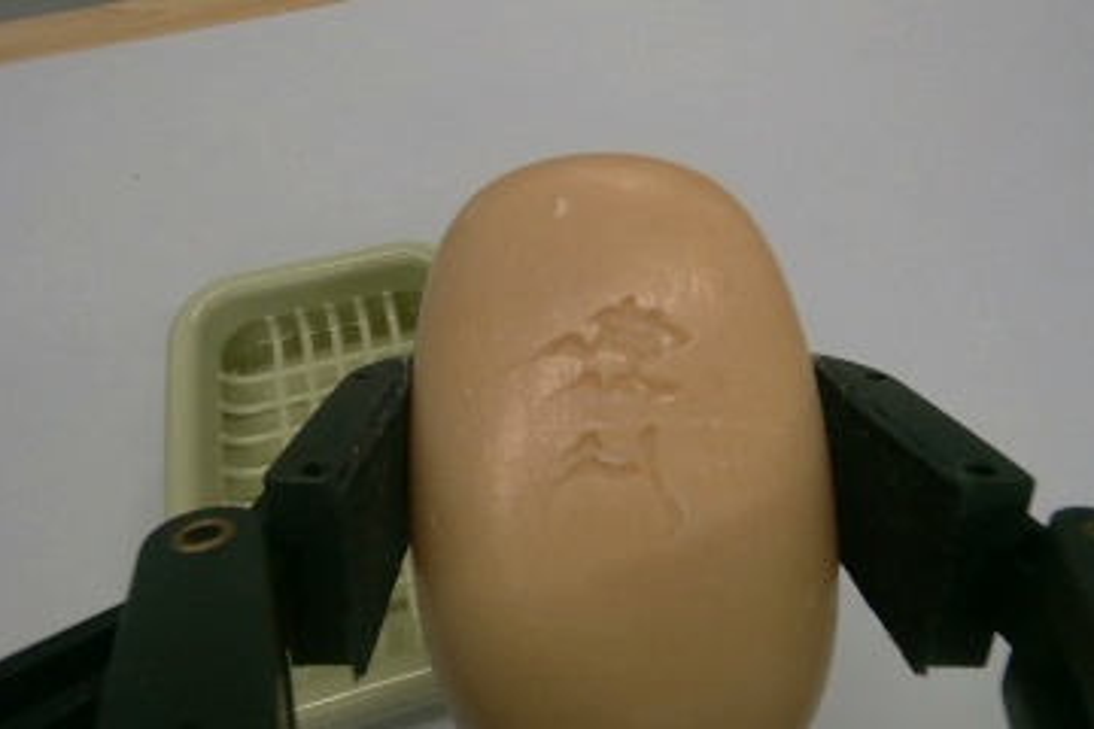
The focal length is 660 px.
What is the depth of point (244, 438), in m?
0.180
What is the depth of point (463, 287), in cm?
8.5
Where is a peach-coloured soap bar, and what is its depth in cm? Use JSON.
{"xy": [624, 523], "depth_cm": 7.2}
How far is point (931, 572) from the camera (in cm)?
7.0
